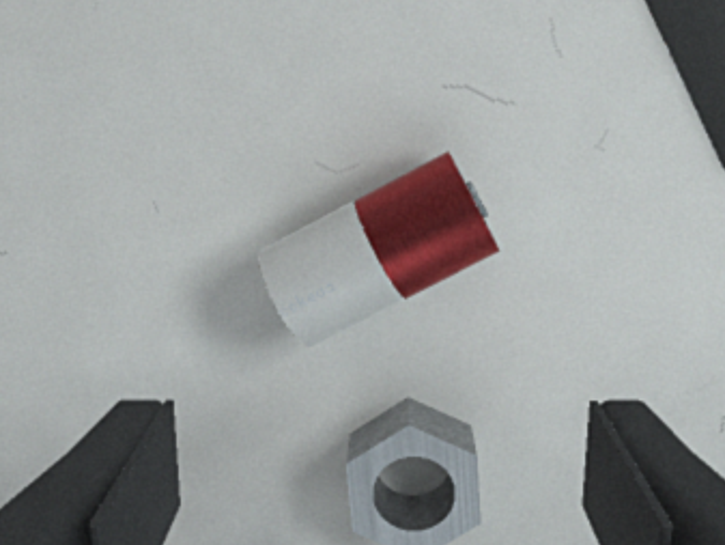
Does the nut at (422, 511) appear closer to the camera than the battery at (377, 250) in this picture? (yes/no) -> No.
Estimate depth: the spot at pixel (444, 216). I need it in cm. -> Close to 17.3 cm.
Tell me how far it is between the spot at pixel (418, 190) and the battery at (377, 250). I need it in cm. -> That's roughly 1.6 cm.
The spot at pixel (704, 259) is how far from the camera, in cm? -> About 19.8 cm from the camera.
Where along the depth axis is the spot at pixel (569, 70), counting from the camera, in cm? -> 18.8 cm or so.
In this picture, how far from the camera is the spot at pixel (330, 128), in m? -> It's roughly 0.194 m from the lens.
